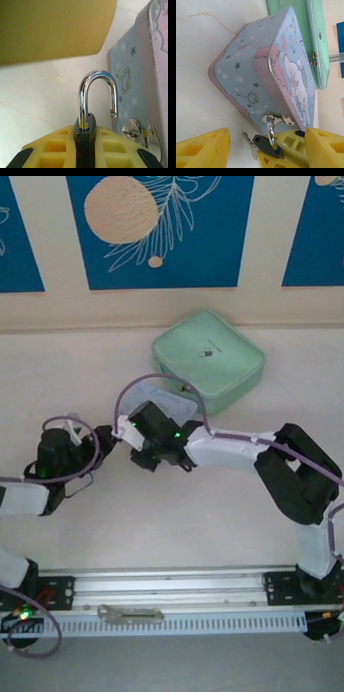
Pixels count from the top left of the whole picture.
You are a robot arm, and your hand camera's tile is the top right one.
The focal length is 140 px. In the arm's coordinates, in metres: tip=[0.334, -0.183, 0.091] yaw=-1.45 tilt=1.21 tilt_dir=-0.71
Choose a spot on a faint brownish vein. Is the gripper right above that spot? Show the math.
Faint brownish vein: pixel (194, 15)
Where the gripper would land: (195, 130)
Gap right in the picture: about -0.017 m
Gap up in the picture: about 0.114 m
Picture right, in the arm's axes = (cos(yaw), sin(yaw)) = (cos(-1.45), sin(-1.45)) = (0.121, -0.993)
Picture up, in the arm's axes = (-sin(yaw), cos(yaw)) = (0.993, 0.121)
Move = gap right * picture right + gap up * picture up = -0.017 * (0.121, -0.993) + 0.114 * (0.993, 0.121) = (0.111, 0.031) m
New position = tip + move = (0.334, -0.183) + (0.111, 0.031) = (0.445, -0.152) m
Length of the move = sqrt(0.111^2 + 0.031^2) = 0.115 m
Lined up (within 0.02 m)? 0.115 >= 0.02, so no
